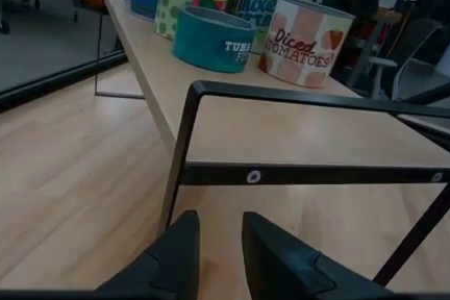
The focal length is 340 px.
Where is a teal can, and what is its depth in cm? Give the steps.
Location: (213, 40)
Opposite edges: (177, 31), (249, 49)
Size in the image = √((249 - 177)² + (49 - 31)²) = 74 px
Physical size ≈ 5.6 cm
Distance from the camera = focal length × physical size / size in the image = 340 × 5.6 / 74 = 25.7 cm
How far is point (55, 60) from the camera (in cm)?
276.0
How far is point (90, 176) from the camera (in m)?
0.351
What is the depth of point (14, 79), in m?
2.341
